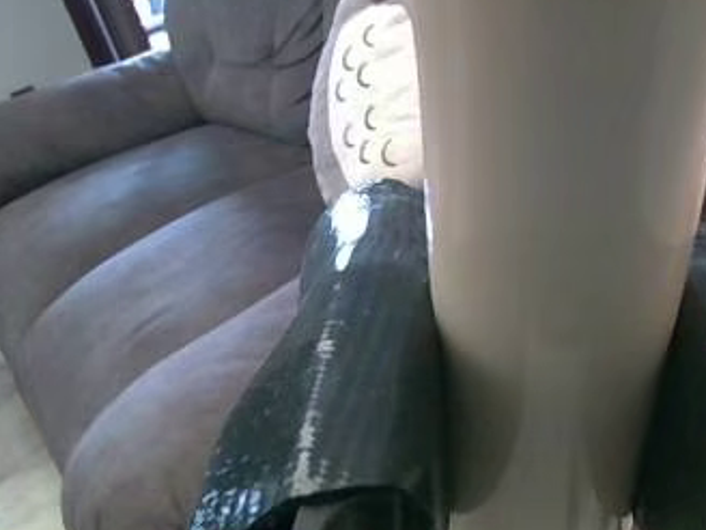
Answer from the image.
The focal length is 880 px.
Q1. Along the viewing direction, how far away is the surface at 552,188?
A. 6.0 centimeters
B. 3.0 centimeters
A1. A

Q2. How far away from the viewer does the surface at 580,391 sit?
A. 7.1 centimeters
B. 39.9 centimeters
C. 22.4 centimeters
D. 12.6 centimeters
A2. A

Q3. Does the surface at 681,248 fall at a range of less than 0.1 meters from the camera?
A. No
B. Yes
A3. B

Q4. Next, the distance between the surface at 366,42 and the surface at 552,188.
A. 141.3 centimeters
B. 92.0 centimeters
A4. B

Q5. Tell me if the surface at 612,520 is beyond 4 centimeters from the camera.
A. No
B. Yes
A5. B

